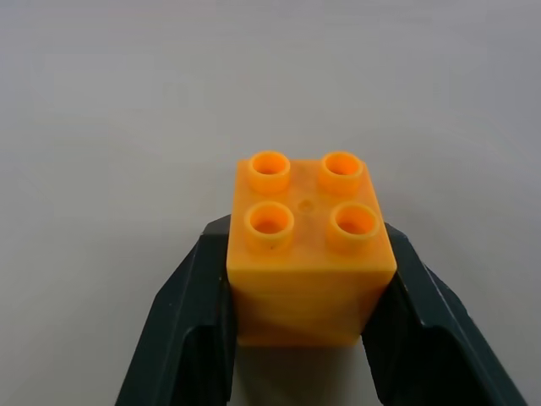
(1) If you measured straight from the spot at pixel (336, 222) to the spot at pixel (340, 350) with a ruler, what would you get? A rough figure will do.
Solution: ~35 mm
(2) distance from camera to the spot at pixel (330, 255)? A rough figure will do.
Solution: ~64 mm
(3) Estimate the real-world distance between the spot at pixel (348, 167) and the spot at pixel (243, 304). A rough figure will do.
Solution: ~39 mm
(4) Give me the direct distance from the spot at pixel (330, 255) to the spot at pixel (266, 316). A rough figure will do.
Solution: ~21 mm
